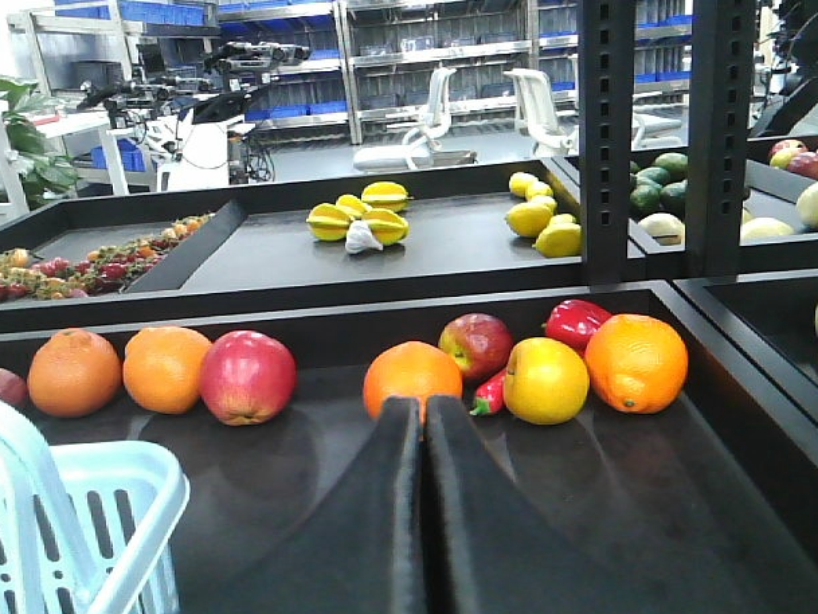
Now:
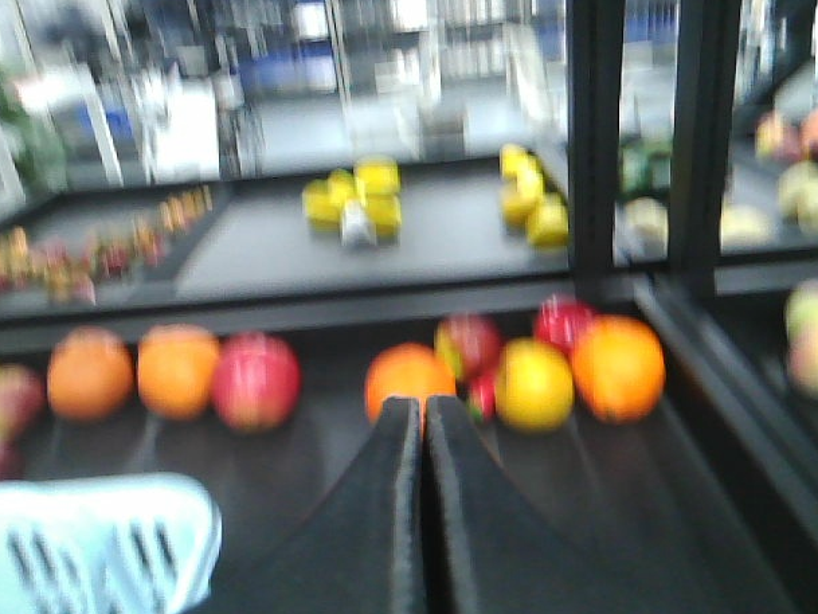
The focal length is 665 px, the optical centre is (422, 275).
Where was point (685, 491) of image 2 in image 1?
[714, 489]
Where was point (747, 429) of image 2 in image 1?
[782, 417]
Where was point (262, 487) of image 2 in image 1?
[249, 481]
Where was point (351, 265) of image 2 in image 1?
[354, 269]
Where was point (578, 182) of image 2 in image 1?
[592, 173]
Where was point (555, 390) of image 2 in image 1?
[568, 382]
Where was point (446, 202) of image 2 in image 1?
[454, 217]
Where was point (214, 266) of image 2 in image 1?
[214, 272]
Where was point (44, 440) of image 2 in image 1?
hidden
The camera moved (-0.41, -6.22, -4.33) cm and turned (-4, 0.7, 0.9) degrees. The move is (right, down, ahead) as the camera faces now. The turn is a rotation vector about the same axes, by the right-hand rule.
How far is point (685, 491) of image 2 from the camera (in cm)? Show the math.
Match in image 1: (714, 489)
Lens distortion: small
With the camera's turn undone = (714, 489) rotated by (4, -0.7, -0.9) degrees = (702, 433)
Shift in y = 433 - 491 = -58 px
Pixels from centre = 433 - 275 = 158 px
Depth = (focal length · move down - pixels from centre · move ahead) / shift = (665 · (-6.22) - 158 · (-4.33)) / (-58) = (-4136.3 - (-684.14)) / (-58) = -3452.16 / (-58) = 59.5 cm
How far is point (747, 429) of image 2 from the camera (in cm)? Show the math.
Match in image 1: (782, 417)
Lens distortion: small
With the camera's turn undone = (782, 417) rotated by (4, -0.7, -0.9) degrees = (769, 363)
Shift in y = 363 - 429 = -66 px
Pixels from centre = 363 - 275 = 88 px
Depth = (focal length · move down - pixels from centre · move ahead) / shift = (665 · (-6.22) - 88 · (-4.33)) / (-66) = (-4136.3 - (-381.04)) / (-66) = -3755.26 / (-66) = 56.9 cm
